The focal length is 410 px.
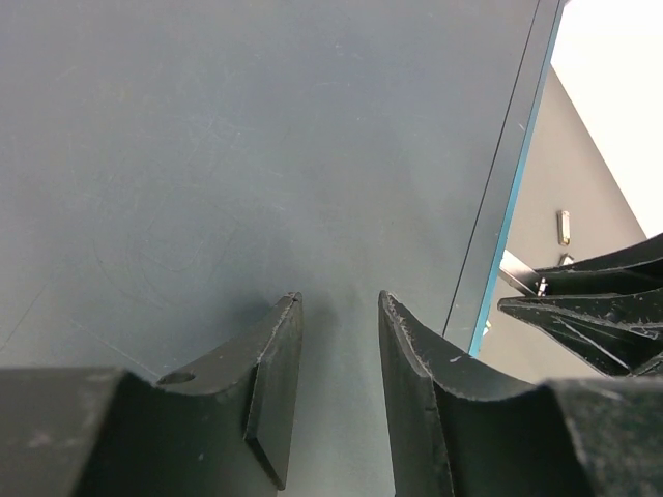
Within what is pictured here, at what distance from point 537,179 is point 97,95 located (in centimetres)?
65.2

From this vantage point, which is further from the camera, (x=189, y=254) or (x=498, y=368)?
(x=498, y=368)

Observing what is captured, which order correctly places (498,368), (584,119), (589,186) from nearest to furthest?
(498,368) → (589,186) → (584,119)

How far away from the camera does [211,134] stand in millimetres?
167

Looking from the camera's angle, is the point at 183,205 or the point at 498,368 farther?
the point at 498,368

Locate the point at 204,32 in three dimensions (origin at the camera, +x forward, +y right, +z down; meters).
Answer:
(0.175, -0.058, -0.095)

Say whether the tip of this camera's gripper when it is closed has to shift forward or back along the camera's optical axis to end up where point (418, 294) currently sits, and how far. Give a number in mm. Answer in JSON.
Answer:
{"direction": "forward", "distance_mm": 33}

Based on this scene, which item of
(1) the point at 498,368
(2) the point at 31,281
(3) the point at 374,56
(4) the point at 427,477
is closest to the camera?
(4) the point at 427,477

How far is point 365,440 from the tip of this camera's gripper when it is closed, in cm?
6.0

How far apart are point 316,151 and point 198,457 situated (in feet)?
0.486

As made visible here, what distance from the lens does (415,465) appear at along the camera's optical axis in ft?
0.234

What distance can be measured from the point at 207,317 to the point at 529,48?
0.249 metres

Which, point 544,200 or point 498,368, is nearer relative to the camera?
point 498,368

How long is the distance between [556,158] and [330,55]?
24.28 inches

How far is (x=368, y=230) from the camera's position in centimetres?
18.2

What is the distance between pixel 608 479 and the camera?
2.8 cm

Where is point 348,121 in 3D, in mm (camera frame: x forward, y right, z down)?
(190, 6, -60)

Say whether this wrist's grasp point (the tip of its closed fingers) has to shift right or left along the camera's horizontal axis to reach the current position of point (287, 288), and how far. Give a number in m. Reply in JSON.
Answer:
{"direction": "left", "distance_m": 0.021}

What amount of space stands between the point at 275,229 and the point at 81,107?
0.086m

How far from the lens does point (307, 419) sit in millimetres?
155

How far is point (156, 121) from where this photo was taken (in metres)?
0.160

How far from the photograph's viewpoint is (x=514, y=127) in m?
0.230

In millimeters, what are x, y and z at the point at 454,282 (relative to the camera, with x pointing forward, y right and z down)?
(191, 55, 16)

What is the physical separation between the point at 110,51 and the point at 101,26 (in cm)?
1.1

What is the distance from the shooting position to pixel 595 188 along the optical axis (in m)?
0.692

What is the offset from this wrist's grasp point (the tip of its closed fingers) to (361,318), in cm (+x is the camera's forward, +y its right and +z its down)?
(2.2, 0.9, 1.0)

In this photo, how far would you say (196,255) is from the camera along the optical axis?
15.4 cm
